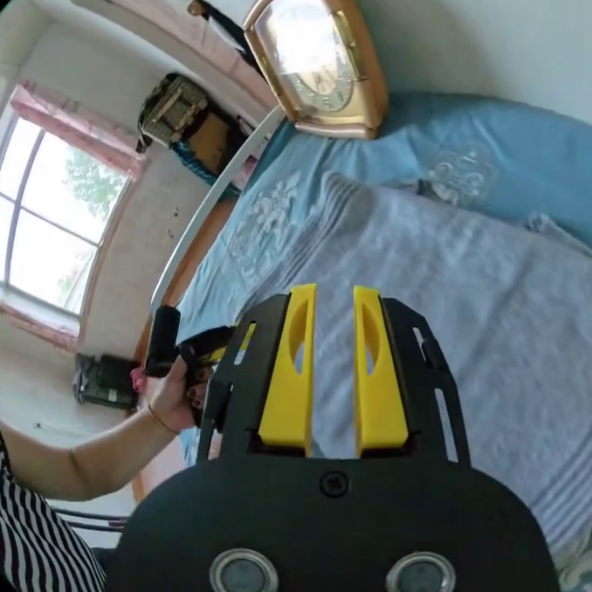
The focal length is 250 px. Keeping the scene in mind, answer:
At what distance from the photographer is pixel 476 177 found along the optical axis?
225 millimetres

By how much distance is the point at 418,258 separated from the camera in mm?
247

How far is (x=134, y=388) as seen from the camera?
287.5 cm

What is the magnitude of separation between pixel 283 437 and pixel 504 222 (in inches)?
10.97

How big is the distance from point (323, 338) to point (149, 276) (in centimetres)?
318.9

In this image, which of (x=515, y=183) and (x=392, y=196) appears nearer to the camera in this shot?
(x=515, y=183)

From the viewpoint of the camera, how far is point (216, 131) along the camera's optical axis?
167.3 cm

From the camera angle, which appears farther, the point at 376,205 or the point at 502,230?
the point at 376,205

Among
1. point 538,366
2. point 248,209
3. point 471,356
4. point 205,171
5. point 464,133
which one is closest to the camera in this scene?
point 538,366

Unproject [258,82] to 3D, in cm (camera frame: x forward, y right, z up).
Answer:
(102.6, -25.4, 113.9)

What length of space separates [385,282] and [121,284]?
3.37m

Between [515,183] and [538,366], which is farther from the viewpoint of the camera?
[515,183]

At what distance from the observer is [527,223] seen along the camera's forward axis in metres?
0.17

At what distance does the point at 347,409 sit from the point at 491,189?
301mm

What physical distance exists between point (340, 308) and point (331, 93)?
444 millimetres

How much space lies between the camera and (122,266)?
2.61m

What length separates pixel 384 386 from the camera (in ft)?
0.23

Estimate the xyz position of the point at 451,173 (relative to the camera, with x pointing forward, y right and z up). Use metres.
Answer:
(0.252, 0.198, 0.163)

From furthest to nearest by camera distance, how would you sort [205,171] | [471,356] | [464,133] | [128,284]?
1. [128,284]
2. [205,171]
3. [464,133]
4. [471,356]

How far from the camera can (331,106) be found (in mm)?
433

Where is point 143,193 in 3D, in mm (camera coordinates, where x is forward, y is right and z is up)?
(2274, -1681, 1078)

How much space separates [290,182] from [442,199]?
0.38 meters

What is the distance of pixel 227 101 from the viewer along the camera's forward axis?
1355 mm
